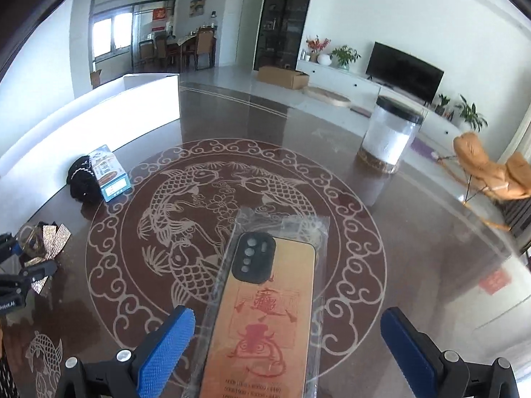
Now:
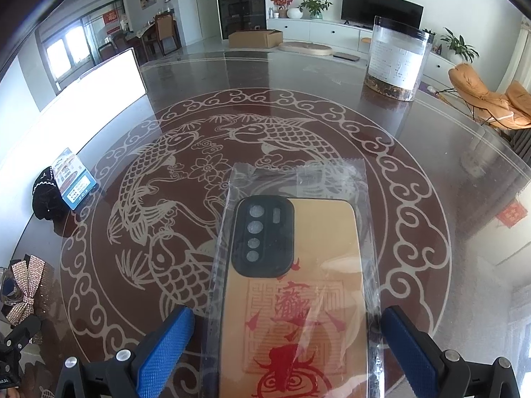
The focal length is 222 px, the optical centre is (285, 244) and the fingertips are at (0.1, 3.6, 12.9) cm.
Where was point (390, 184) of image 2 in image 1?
[348, 241]
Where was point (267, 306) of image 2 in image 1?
[249, 300]
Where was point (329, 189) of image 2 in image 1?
[301, 238]
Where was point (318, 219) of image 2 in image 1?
[290, 254]
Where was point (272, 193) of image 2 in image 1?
[263, 232]
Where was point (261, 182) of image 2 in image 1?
[257, 223]
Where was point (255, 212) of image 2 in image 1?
[251, 242]
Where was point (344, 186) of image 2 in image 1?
[312, 237]
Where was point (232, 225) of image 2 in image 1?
[234, 248]
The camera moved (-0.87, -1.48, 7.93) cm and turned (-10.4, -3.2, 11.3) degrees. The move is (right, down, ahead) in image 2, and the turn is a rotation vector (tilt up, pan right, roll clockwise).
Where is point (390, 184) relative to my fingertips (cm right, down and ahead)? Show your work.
Match in image 1: (348, 241)
Lens distortion: too large to triangulate
Depth ≈ 17.7 cm
Right of the camera ≈ 9.4 cm
Down from the camera ≈ -5.4 cm
Offset = (right, down, depth) - fingertips = (9.4, -5.4, 17.7) - (0.1, 3.6, 12.9) = (9.3, -9.0, 4.8) cm
Would closing now pinch that exact spot? no
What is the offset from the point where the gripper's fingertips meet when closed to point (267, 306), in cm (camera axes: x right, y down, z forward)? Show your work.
Match in image 1: (249, 300)
Lens distortion: small
With the camera's turn undone = (249, 300) rotated by (10.4, 3.2, -11.3) degrees = (270, 263)
Disparity in y = 263 - 306 = -43 px
Pixels from centre = 263 - 244 = 19 px
Depth = (focal length · move down - pixels from centre · move ahead) / disparity = (222 · (-1.48) - 19 · 7.93) / (-43) = (-328.56 - 150.67) / (-43) = -479.23 / (-43) = 11.1 cm
Right of the camera = (x - centre x) · depth / focal length = (267 - 285) · 11.1 / 222 = -0.9 cm
Down from the camera = (y - centre y) · depth / focal length = (306 - 244) · 11.1 / 222 = 3.1 cm
Offset = (right, down, depth) - fingertips = (-0.9, 3.1, 11.1) - (0.1, 3.6, 12.9) = (-1.0, -0.5, -1.8) cm
Would closing now pinch that exact spot? yes
